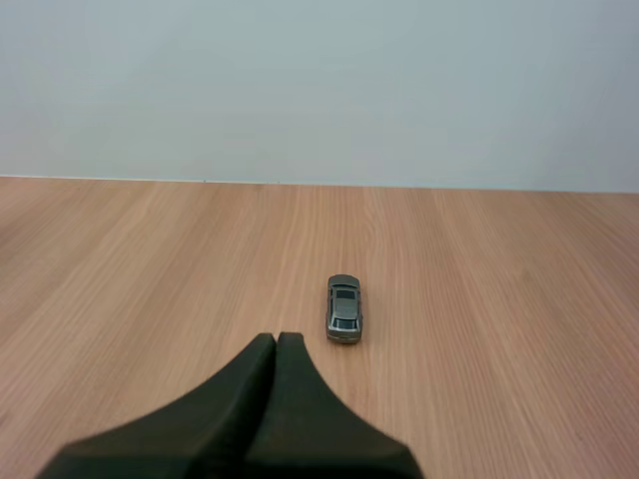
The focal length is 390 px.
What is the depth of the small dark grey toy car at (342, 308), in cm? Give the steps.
Actual size ~ 2.4 cm
Edge pixels: (327, 308), (360, 308)
Size in the image = 360 - 327 = 33 px
Depth = focal length * actual size / size in the image = 390 * 2.4 / 33 = 28.4 cm
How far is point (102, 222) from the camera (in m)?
0.411
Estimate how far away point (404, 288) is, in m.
0.324
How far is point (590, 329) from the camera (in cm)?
28.8
